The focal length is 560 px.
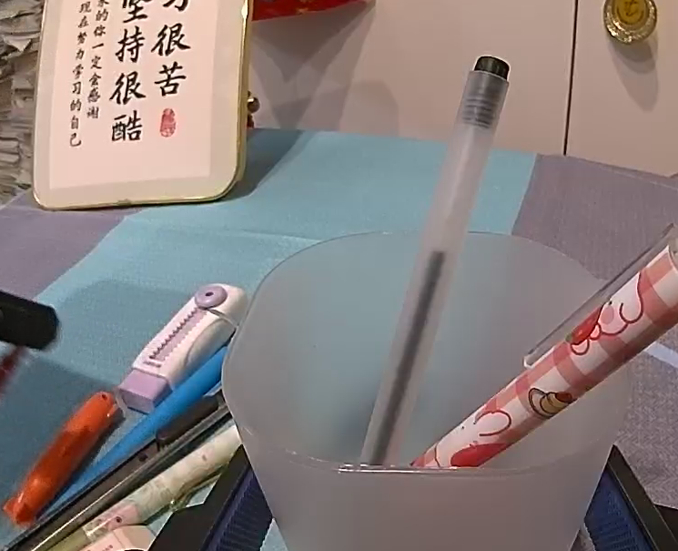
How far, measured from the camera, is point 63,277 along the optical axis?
0.324m

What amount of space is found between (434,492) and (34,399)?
0.733ft

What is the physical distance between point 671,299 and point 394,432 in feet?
0.249

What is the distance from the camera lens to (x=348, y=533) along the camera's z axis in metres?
0.088

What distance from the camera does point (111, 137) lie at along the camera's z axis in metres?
0.392

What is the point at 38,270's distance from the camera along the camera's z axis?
0.334 meters

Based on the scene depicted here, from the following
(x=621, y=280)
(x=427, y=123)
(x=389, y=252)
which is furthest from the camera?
(x=427, y=123)

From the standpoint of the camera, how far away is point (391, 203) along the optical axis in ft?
1.175

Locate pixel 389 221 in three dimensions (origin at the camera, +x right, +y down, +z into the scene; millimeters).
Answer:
(30, -32, 336)

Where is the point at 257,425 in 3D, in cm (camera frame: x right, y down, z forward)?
(-1.6, 2.8, 10.5)

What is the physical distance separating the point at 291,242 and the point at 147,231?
0.106 metres

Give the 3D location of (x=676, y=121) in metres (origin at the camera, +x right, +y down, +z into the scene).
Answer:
(0.343, -0.167, 0.493)

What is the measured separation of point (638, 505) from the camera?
0.083 m

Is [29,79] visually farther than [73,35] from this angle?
Yes

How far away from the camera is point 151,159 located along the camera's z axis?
386 millimetres

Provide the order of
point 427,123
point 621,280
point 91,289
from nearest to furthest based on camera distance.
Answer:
point 621,280 < point 91,289 < point 427,123

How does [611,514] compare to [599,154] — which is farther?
[599,154]

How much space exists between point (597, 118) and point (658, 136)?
0.069 metres

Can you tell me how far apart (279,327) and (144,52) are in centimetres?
34.1

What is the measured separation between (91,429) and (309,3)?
534mm

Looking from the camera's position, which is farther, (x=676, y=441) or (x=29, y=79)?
(x=29, y=79)

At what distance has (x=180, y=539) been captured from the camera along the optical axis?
8.5 centimetres

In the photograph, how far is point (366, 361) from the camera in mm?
138
